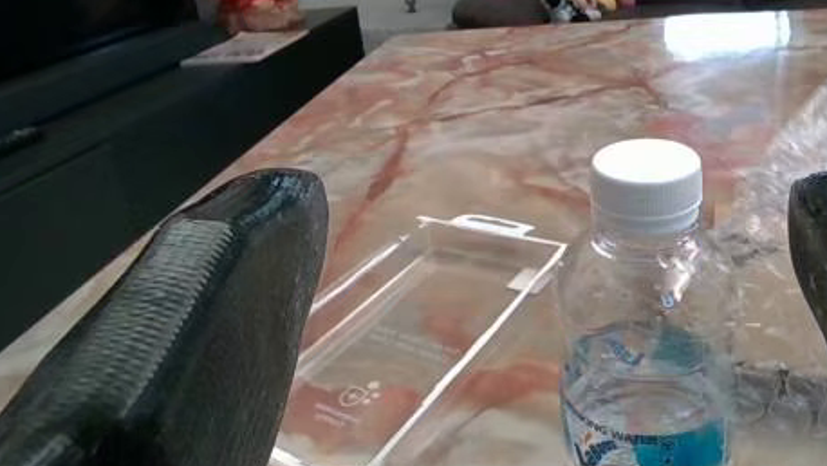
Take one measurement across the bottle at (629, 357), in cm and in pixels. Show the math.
Actual size ~ 4.5 cm
Endpoints: (566, 357), (724, 357)
Size in the image = 724 - 566 = 158 px
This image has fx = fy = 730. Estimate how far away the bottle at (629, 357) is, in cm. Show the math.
Distance = focal length * actual size / size in the image = 730 * 4.5 / 158 = 20.8 cm
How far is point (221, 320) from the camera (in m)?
0.065
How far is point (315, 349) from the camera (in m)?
0.360
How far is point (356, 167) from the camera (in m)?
0.581
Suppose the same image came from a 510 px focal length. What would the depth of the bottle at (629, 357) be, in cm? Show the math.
Distance = focal length * actual size / size in the image = 510 * 4.5 / 158 = 14.5 cm
